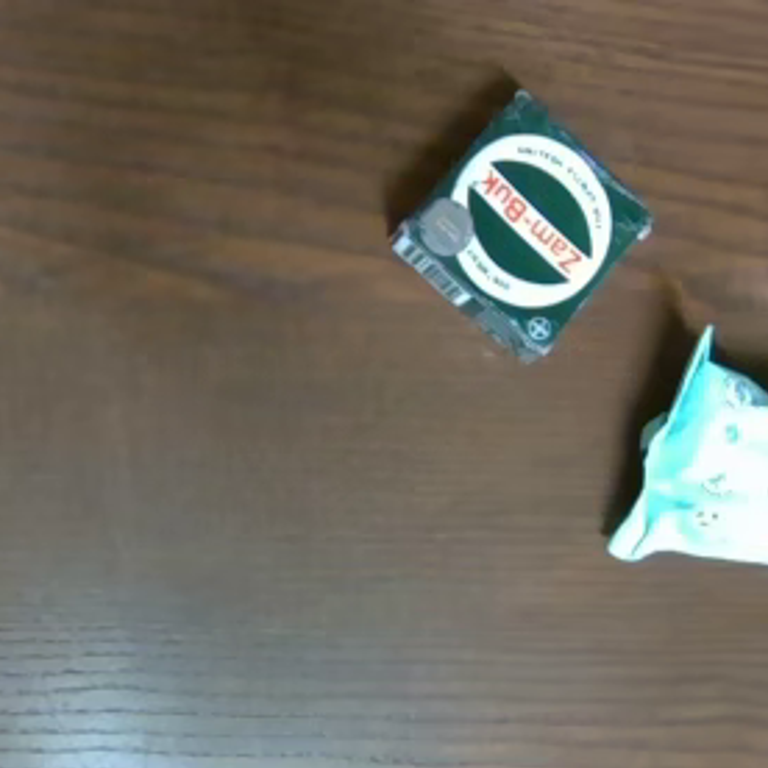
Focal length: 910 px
> check: width of the dark green Zam-Buk packet < 0.044 m?
nope
> What's the distance to the dark green Zam-Buk packet from the camera position, in m? Leave out the unit.
0.297
